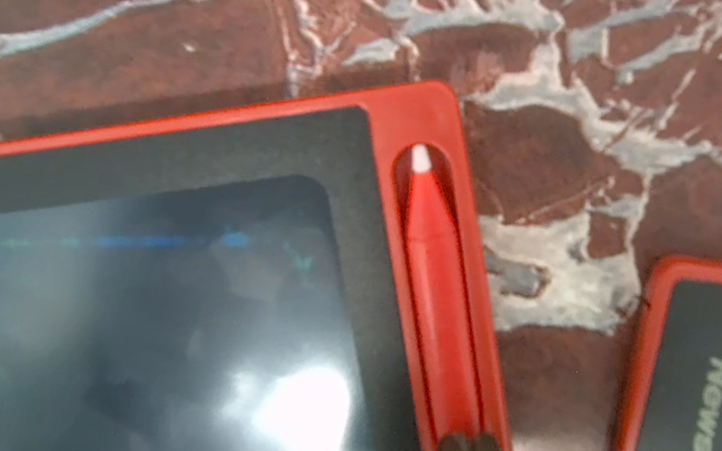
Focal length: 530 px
<question>Can you tell me which is farther away, the point at (452,404) or the red-framed writing tablet at (47,366)?</question>
<answer>The red-framed writing tablet at (47,366)</answer>
<question>With the point at (442,38) as zero, what's the depth of the point at (222,356), in cm?</question>
<answer>2.1 centimeters</answer>
<question>I'd like the distance from the camera to the point at (338,134). Measure in cm.</question>
<answer>9.2 centimeters</answer>
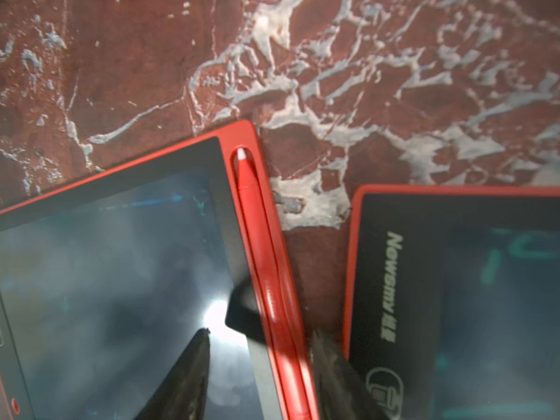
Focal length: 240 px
<question>Can you tell me which is farther away, the red stylus at (257,225) or the red writing tablet at (104,261)?</question>
<answer>The red writing tablet</answer>
<question>I'd like the distance from the camera to the point at (531,203). Measure in cm.</question>
<answer>7.6 centimeters</answer>
